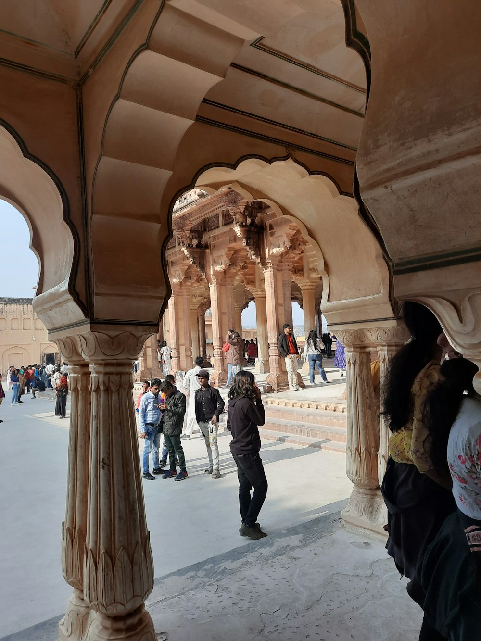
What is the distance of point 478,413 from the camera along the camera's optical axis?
1.12 m

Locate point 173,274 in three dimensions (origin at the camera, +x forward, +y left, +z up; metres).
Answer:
(14.92, 2.26, 1.54)

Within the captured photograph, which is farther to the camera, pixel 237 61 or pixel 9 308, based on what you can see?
pixel 9 308

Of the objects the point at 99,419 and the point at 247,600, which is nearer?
the point at 99,419

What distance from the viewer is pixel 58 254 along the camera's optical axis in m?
2.55

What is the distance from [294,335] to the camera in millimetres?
11008

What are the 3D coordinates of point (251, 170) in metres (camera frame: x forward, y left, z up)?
(3.29, -0.08, 1.11)

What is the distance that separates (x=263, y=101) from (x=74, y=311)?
1.81 metres

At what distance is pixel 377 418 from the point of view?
13.1 ft

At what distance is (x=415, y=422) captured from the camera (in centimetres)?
140

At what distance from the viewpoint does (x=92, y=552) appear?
2.31 meters

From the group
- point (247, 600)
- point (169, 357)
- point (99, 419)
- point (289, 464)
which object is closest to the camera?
point (99, 419)

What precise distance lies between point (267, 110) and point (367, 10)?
2007 millimetres

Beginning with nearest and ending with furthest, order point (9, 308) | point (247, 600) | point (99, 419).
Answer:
point (99, 419)
point (247, 600)
point (9, 308)

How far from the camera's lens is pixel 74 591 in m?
2.53

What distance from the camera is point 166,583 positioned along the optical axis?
323 centimetres

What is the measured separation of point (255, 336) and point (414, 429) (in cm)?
3289

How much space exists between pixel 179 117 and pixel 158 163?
0.86 feet

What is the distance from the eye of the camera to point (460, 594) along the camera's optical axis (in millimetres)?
1164

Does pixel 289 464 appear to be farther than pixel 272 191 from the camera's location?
Yes

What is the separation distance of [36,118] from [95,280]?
872 millimetres

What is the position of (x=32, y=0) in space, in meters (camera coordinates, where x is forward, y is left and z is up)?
(2.10, 0.98, 1.52)

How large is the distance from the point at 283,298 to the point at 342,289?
766 centimetres
